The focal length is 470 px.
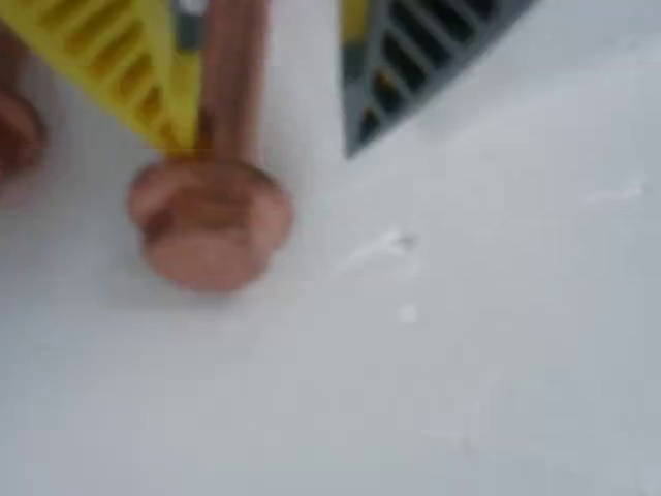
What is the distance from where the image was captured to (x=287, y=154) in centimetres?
15.6

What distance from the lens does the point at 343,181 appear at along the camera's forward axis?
0.160 meters

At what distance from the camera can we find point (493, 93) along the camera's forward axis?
0.511 ft

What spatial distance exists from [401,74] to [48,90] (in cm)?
11.7

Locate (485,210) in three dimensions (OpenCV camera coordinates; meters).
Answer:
(0.056, -0.014, 0.168)

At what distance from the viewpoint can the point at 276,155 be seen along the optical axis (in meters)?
0.156

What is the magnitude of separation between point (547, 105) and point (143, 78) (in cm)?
13.1

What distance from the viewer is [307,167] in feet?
0.517

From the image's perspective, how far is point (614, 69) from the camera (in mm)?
156

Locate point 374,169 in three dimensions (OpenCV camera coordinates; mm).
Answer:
(15, -27, 160)

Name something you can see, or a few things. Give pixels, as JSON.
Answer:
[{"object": "bolt", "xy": [213, 221]}]

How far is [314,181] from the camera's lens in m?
0.159

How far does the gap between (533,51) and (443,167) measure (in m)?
0.046

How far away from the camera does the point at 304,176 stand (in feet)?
0.519
